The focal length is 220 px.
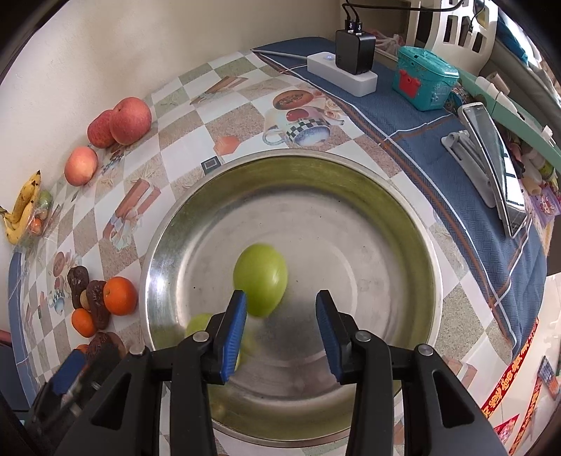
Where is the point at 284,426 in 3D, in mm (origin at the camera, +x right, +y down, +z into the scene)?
(4, 133, 112)

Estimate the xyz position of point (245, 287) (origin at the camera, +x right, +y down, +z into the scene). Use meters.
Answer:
(-0.022, 0.030, 0.138)

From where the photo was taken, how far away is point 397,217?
0.150m

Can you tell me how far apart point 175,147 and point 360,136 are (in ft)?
0.728

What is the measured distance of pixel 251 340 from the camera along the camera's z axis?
0.158 m

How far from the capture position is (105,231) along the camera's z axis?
0.691 ft

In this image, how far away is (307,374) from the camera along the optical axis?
0.469 ft

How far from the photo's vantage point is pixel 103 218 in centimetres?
21.6

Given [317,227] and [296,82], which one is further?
[296,82]

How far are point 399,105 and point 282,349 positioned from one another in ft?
1.088

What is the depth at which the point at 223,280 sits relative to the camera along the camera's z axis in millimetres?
177

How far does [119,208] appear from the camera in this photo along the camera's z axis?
8.50 inches

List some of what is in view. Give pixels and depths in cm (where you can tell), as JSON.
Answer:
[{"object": "white power strip", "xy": [342, 74], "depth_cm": 22.7}, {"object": "stand", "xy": [470, 167]}, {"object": "green fruit", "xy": [261, 277], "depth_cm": 13.5}, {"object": "teal box", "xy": [426, 79]}, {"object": "steel bowl", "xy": [396, 225], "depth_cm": 15.2}, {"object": "blue cloth", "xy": [421, 123], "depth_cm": 21.1}]

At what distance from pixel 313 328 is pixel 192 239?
0.128m

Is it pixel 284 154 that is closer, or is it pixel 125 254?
pixel 284 154

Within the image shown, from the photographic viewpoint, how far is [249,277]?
0.137 m

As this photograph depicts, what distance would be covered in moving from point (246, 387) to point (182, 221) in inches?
5.87

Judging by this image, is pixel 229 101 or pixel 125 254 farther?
pixel 229 101
